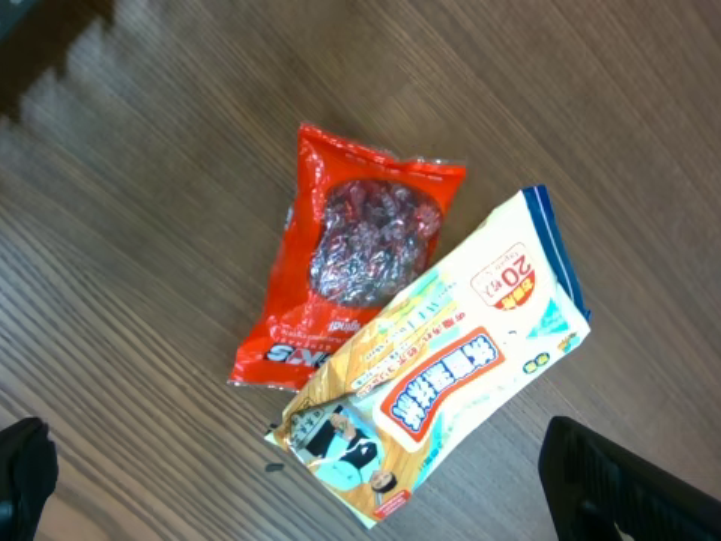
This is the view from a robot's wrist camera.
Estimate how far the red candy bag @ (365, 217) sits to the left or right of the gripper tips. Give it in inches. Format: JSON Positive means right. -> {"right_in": 1.5}
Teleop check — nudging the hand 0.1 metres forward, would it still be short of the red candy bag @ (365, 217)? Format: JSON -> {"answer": true}
